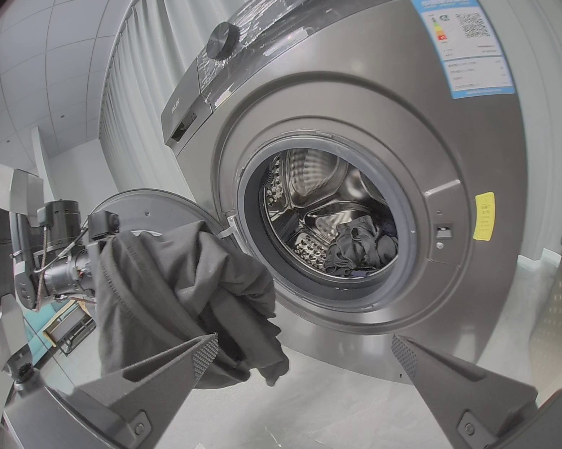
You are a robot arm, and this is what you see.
Question: At what distance from the camera does the spot at x=139, y=240 appear?
1. 0.26 m
2. 0.10 m
3. 0.16 m
4. 0.41 m
Answer: 3.

Question: Could you estimate how far the spot at x=241, y=230 is from the camera?
1. 1.30 m
2. 0.40 m
3. 0.72 m
4. 2.33 m
Answer: 2.

Question: How far away does the spot at x=219, y=271 sit from the point where this was shot?
1. 0.09 m
2. 0.17 m
Answer: 2.

Question: Need depth of the spot at x=330, y=363 from the camera.
1. 0.48 m
2. 0.93 m
3. 1.80 m
4. 0.25 m
Answer: 1.

Question: I want to know how far the spot at x=330, y=363 is from the spot at x=139, y=240.
1. 0.99 m
2. 0.60 m
Answer: 2.

Question: In this picture, how far from the camera is the spot at x=437, y=204?
1. 0.08 m
2. 0.16 m
Answer: 2.

